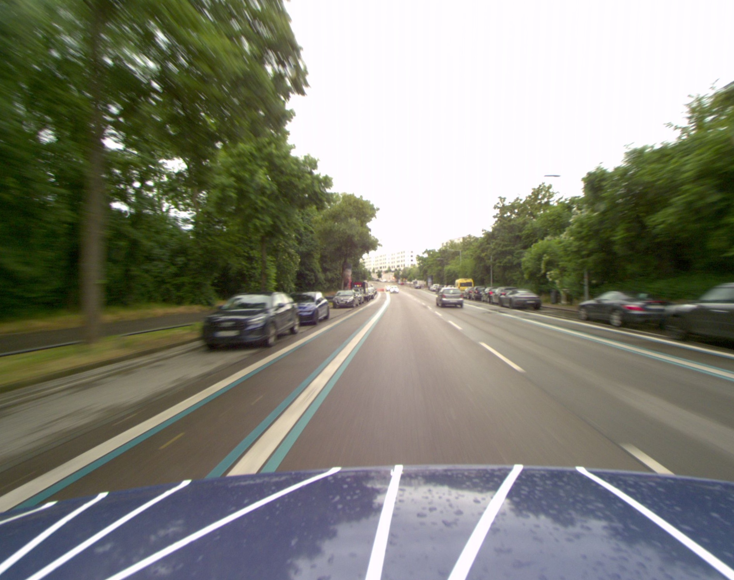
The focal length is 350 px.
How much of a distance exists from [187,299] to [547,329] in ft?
66.1

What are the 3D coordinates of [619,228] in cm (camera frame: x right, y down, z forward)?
(1209, -291, 1574)

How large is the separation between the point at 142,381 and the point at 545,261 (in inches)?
854

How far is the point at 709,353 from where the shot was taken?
7635 mm

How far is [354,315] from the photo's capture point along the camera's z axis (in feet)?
69.6

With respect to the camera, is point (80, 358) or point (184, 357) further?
point (184, 357)

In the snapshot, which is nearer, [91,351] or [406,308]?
[91,351]

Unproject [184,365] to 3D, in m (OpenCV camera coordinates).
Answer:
(-4.16, 1.75, 8.64)

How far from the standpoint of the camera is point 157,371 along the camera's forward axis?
324 inches

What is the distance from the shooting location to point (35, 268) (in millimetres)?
12814

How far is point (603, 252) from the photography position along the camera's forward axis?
20537 millimetres

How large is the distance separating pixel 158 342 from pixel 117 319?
7.12 meters

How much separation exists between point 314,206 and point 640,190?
15227 mm

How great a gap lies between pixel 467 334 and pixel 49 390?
9.95 m

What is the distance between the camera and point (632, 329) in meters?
11.9

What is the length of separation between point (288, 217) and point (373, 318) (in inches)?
301

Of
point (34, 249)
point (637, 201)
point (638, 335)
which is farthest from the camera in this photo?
point (637, 201)

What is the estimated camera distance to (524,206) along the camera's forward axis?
41009 mm

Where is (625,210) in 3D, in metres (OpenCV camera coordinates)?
(11.87, -3.63, 15.10)

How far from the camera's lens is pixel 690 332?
327 inches

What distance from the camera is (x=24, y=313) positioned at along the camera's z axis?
13104 mm

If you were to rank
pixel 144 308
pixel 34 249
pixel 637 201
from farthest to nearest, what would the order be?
pixel 144 308 > pixel 637 201 > pixel 34 249

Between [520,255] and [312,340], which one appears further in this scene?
[520,255]
